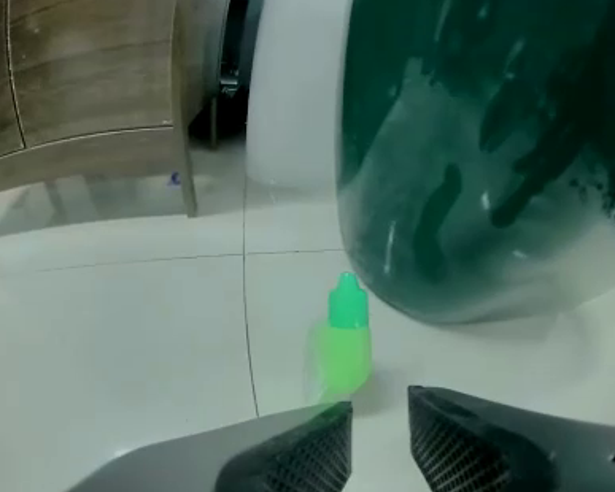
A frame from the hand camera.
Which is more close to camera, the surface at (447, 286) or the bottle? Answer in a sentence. It looks like the bottle is nearer.
